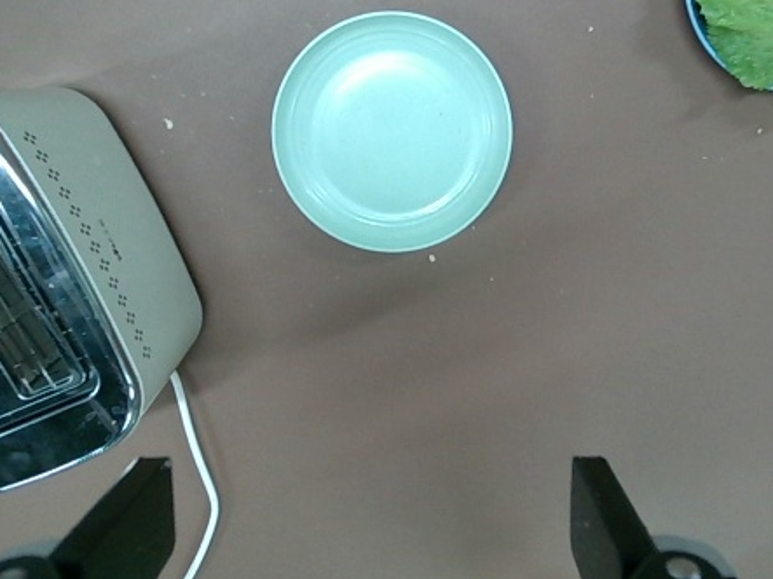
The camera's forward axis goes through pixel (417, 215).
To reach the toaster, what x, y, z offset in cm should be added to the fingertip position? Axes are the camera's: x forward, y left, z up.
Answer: (23.3, 22.9, 7.4)
